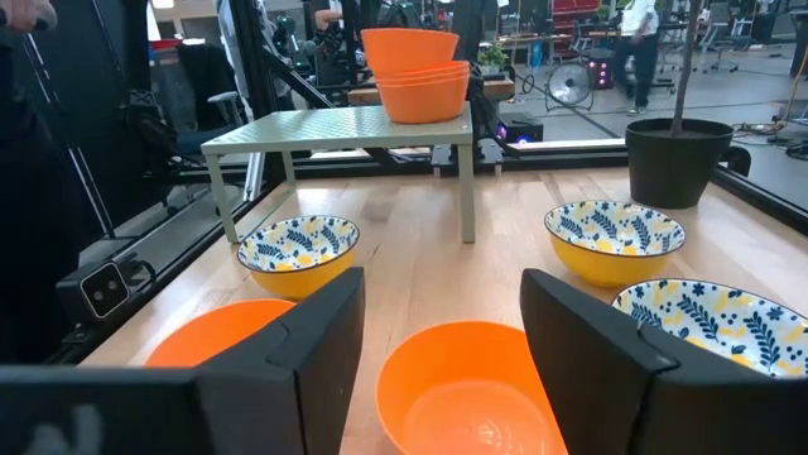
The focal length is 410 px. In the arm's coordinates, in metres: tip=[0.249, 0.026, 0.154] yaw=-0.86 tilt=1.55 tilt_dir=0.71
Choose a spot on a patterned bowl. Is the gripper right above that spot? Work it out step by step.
Patterned bowl: pixel (730, 321)
Going straight down, the gripper lands: below the picture
Error right in the picture ≈ 0.211 m
Error up in the picture ≈ 0.144 m
Picture right, in the arm's axes = (cos(yaw), sin(yaw)) = (cos(-0.86), sin(-0.86)) = (0.652, -0.758)
Picture up, in the arm's axes = (-sin(yaw), cos(yaw)) = (0.758, 0.652)
Move = error right * picture right + error up * picture up = 0.211 * (0.652, -0.758) + 0.144 * (0.758, 0.652) = (0.247, -0.066) m
Target = tip + move = (0.249, 0.026) + (0.247, -0.066) = (0.496, -0.040) m
Distance to move = sqrt(0.247^2 + (-0.066)^2) = 0.256 m
Lined up (within 0.02 m)? 0.256 >= 0.02, so no
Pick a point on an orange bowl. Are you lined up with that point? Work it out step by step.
Orange bowl: pixel (461, 398)
Going straight down, the gripper lands: below the picture
Error right in the picture ≈ 0.019 m
Error up in the picture ≈ 0.121 m
Picture right, in the arm's axes = (cos(yaw), sin(yaw)) = (cos(-0.86), sin(-0.86)) = (0.652, -0.758)
Picture up, in the arm's axes = (-sin(yaw), cos(yaw)) = (0.758, 0.652)
Move = error right * picture right + error up * picture up = 0.019 * (0.652, -0.758) + 0.121 * (0.758, 0.652) = (0.104, 0.064) m
Target = tip + move = (0.249, 0.026) + (0.104, 0.064) = (0.353, 0.090) m
Distance to move = sqrt(0.104^2 + 0.064^2) = 0.122 m
Lined up (within 0.02 m)? 0.122 >= 0.02, so no
